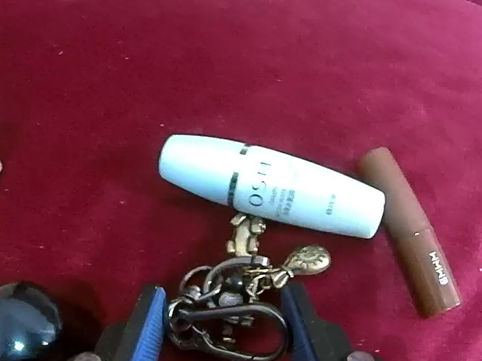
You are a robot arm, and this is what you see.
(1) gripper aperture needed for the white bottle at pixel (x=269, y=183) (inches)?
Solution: 1.0 inches or so.
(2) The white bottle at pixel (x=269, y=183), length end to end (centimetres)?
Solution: Approximately 8.9 centimetres.
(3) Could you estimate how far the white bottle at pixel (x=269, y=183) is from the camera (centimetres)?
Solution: It's about 12.9 centimetres away.
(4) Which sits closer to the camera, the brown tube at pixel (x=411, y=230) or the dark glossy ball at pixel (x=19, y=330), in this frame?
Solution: The dark glossy ball is in front.
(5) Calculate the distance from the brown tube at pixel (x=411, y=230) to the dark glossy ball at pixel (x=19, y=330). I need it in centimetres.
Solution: Just about 14.3 centimetres.
